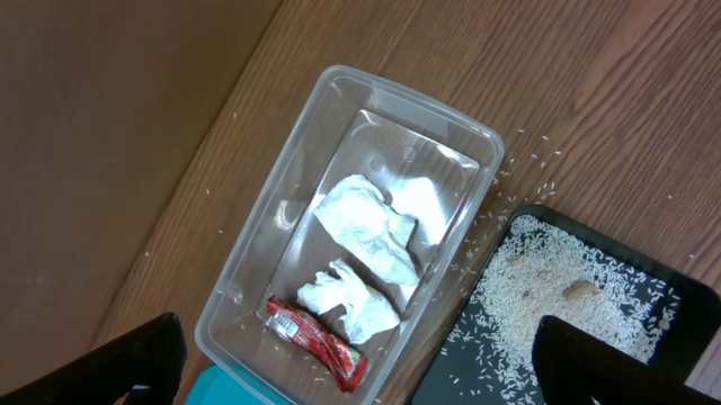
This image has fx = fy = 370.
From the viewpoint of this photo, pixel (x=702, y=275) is 34.1 centimetres away.
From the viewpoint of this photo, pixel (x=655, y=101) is 36.1 centimetres away.
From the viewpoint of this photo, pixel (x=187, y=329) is 48.7 centimetres away.
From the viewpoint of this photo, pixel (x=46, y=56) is 29.5 centimetres away.
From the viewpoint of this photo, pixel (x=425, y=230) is 41.2 centimetres away.
